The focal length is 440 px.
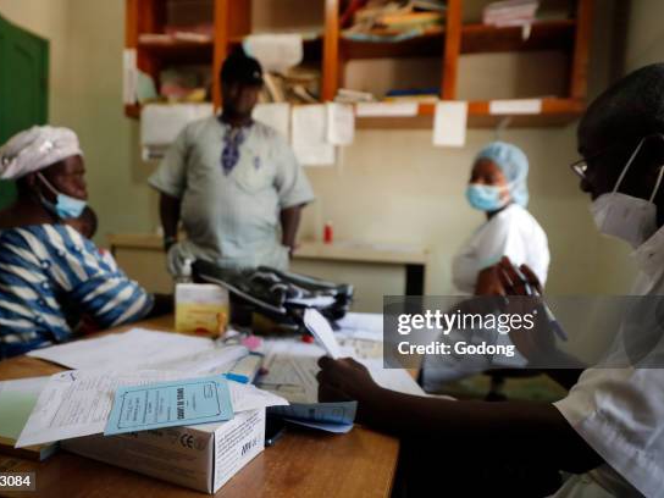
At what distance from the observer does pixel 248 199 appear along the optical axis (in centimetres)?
183

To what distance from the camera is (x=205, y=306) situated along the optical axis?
108 cm

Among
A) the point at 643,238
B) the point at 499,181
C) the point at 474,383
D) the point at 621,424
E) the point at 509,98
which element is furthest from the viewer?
the point at 509,98

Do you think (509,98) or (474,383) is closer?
(474,383)

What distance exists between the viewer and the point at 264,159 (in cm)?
188

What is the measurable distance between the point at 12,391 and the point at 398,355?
0.61m

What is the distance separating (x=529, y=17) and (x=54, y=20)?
296 cm

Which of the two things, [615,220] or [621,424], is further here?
[615,220]

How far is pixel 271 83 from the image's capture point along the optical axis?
243 centimetres

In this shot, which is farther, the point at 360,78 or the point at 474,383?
the point at 360,78

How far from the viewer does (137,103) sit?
8.42ft

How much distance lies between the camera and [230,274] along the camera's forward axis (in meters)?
1.16

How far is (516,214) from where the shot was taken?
1.55 metres

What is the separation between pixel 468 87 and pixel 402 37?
0.55 metres

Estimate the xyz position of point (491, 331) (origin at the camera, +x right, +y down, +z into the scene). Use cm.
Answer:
(24, 12, 66)

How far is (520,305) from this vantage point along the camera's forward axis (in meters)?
0.72

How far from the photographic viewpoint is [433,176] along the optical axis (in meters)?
2.66

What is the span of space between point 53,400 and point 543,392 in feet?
4.04

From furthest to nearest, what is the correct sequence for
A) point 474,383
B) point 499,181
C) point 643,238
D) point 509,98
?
1. point 509,98
2. point 474,383
3. point 499,181
4. point 643,238

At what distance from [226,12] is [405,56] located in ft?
3.45

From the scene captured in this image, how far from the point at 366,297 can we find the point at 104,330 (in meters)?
1.29

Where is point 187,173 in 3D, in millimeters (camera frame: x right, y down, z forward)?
(-632, -328, 1898)

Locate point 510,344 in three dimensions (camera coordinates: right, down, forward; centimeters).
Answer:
(27, 15, 69)
